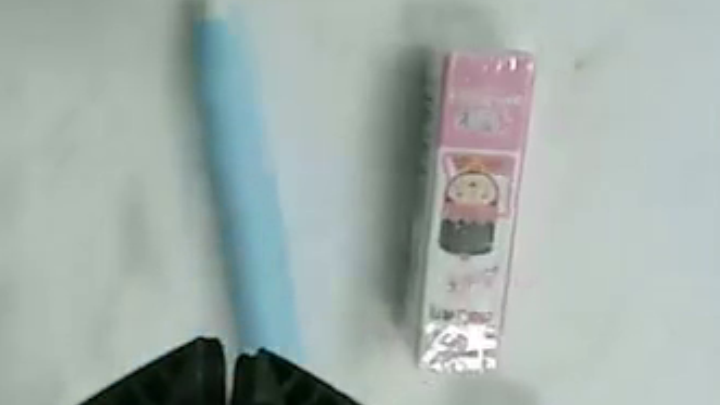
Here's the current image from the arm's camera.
(1) Should the operator aim the camera further right or left to frame the pink box near 482,92 in the middle?
Options: right | left
Solution: right
(2) If a pan meant to centre the pink box near 482,92 went the wrong way, which edge of the view would the pink box near 482,92 drift toward, left or right?
Options: left | right
Solution: right
